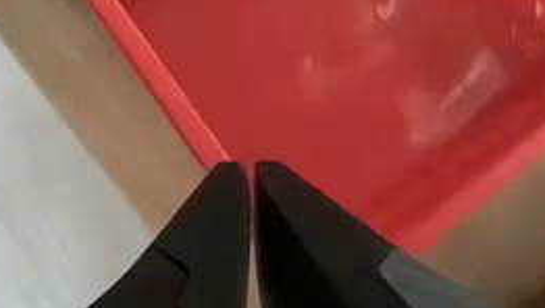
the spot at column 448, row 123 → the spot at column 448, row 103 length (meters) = 0.007
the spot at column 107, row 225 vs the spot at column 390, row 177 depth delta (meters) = 0.138
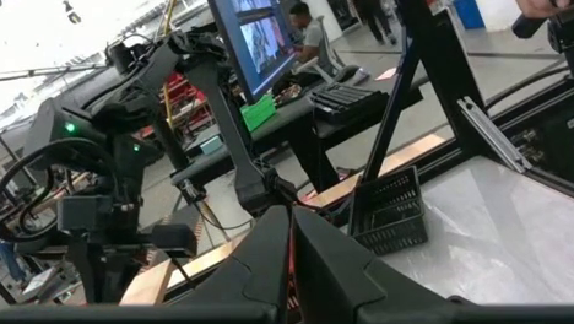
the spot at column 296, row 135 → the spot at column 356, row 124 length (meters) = 0.168
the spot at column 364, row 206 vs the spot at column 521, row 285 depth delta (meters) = 0.255
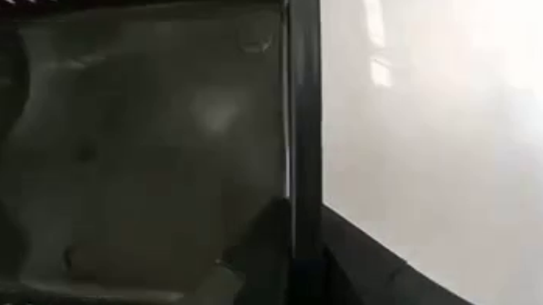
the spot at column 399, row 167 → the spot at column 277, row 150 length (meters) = 0.198
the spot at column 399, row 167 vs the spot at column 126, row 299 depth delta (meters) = 0.166
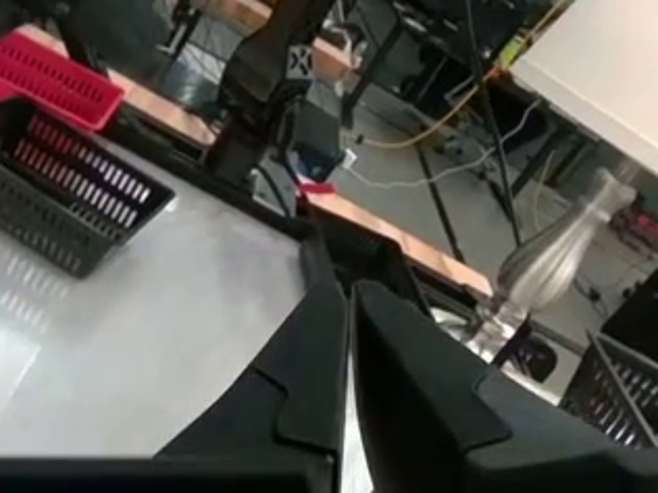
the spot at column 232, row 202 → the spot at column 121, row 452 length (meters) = 0.358
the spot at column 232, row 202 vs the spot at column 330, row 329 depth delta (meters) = 0.622
